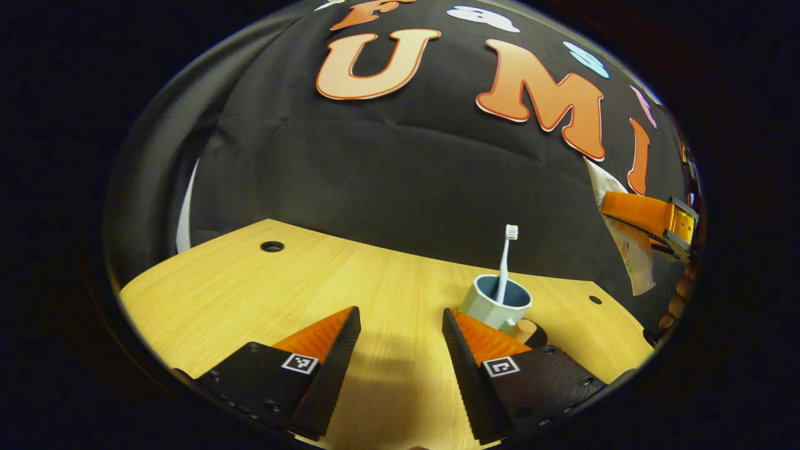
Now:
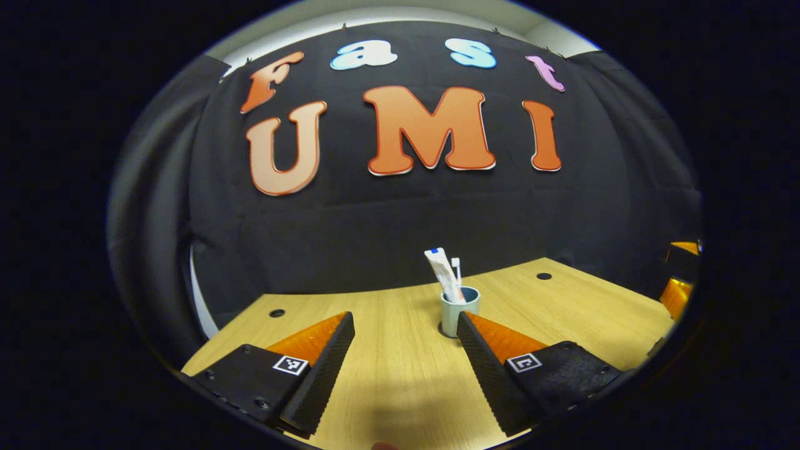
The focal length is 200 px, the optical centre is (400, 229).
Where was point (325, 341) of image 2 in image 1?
on the gripper
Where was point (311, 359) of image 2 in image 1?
on the gripper
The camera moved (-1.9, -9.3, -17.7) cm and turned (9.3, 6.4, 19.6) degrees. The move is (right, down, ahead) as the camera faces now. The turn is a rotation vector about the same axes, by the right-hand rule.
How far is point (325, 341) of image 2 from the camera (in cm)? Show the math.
In image 1: it moves with the camera, so can't triangulate
Depth by eye ≈ 9.8 cm
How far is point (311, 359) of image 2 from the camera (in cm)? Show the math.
In image 1: it moves with the camera, so can't triangulate
Depth by eye ≈ 7.7 cm
